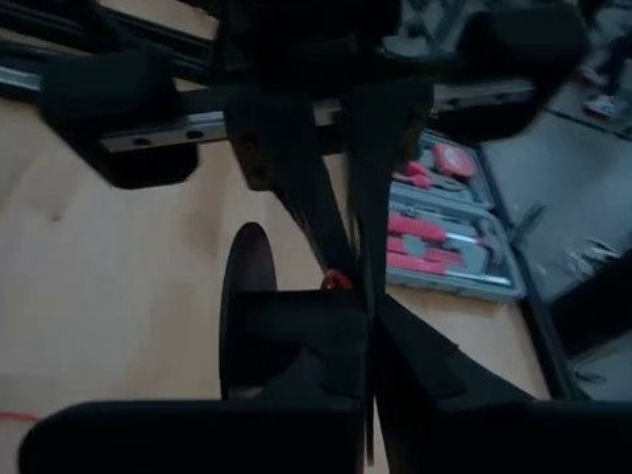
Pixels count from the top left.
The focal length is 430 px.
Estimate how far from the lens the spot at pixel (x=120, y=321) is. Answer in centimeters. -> 32.4 cm, roughly.
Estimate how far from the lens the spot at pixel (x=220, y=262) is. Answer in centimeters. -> 38.5 cm, roughly.
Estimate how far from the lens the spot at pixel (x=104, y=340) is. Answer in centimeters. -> 31.3 cm, roughly.
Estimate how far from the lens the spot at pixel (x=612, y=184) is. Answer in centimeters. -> 256.9 cm, roughly.
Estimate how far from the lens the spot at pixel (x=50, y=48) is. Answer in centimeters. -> 47.1 cm, roughly.
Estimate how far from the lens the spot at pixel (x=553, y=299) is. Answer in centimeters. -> 100.0 cm, roughly.
